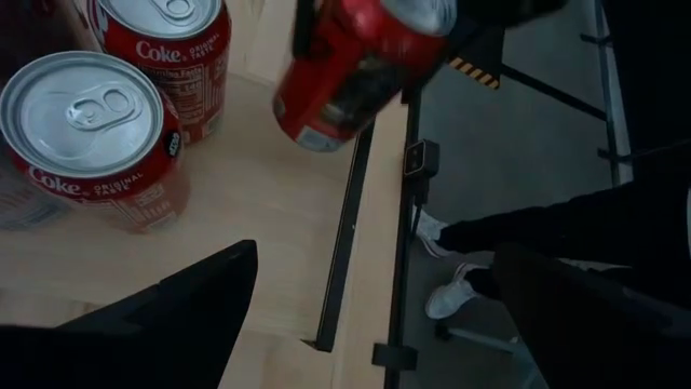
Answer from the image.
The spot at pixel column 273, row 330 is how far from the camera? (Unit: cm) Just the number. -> 25.6
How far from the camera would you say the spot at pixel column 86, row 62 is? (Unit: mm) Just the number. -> 142
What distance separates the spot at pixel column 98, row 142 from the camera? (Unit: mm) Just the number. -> 137
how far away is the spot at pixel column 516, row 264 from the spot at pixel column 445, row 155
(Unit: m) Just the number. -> 1.543
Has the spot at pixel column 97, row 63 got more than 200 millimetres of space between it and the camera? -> no
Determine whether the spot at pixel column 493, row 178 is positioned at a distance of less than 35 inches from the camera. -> no
